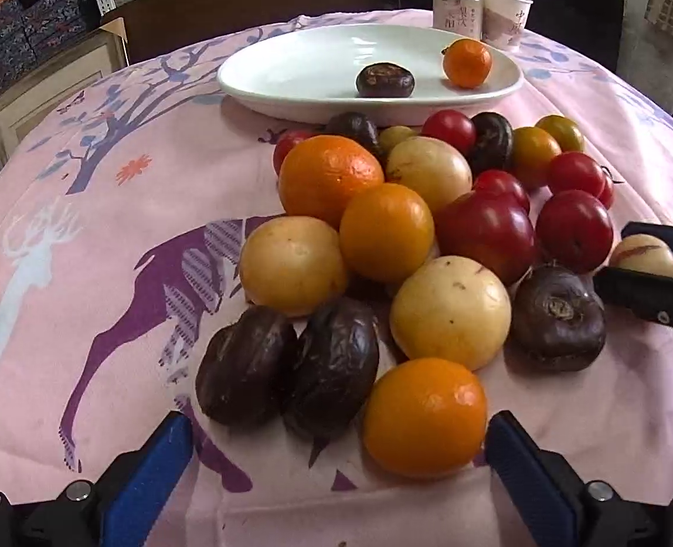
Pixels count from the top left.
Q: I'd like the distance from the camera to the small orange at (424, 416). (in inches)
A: 3.4
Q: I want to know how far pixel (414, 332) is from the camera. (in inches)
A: 4.4
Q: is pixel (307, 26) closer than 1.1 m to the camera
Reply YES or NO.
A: YES
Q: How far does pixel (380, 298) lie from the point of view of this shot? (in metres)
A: 0.145
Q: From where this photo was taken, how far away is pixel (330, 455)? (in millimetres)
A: 108
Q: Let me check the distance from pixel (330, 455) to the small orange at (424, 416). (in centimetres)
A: 4.0
